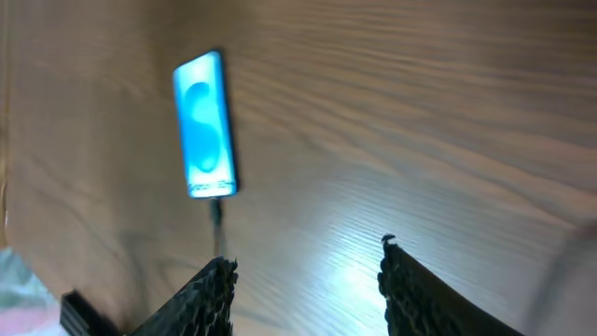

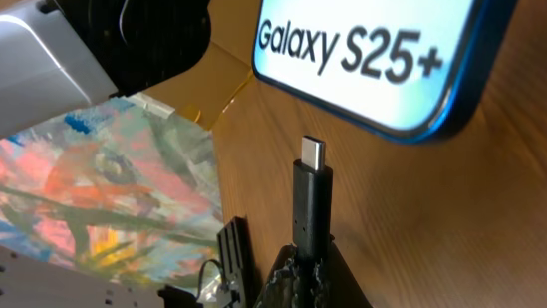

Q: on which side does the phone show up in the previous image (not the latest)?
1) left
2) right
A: 1) left
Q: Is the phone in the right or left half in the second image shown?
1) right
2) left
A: 1) right
